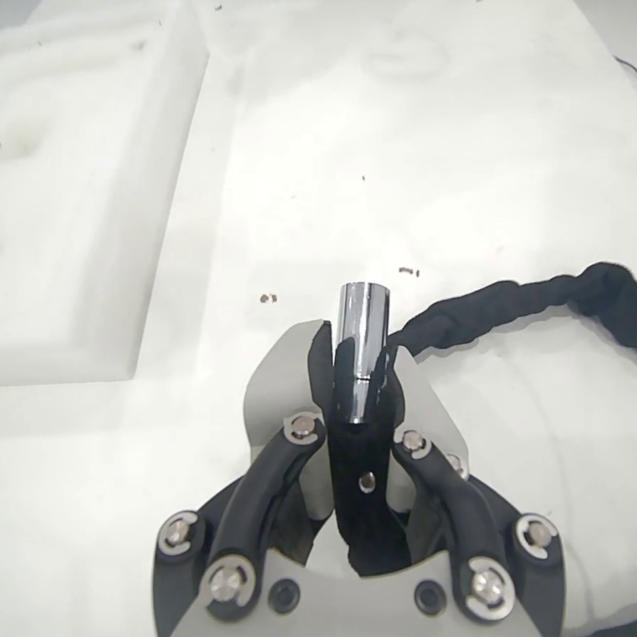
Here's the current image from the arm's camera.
Q1. How far should the jaws open to grab the chrome cylinder at (360, 328) in cm?
A1. Around 1.7 cm.

Q2. What is the depth value of the chrome cylinder at (360, 328) in cm?
A2. Around 12.6 cm.

